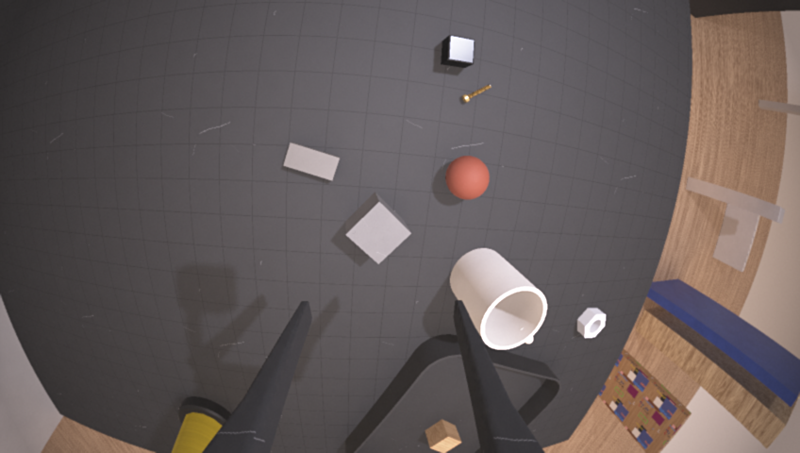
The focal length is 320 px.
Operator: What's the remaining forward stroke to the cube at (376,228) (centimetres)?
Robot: Roughly 11.8cm
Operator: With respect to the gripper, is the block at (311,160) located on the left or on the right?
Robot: Left
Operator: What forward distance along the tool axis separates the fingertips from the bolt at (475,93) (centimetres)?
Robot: Roughly 17.7cm
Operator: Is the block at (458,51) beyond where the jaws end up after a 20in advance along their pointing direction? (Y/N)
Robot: N
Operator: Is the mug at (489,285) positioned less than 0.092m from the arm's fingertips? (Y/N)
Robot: N
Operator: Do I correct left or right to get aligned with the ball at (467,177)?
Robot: Right
